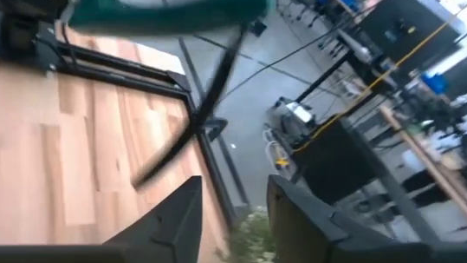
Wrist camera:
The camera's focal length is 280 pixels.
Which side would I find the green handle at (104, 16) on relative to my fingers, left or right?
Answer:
Left
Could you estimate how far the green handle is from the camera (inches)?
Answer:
4.7 inches
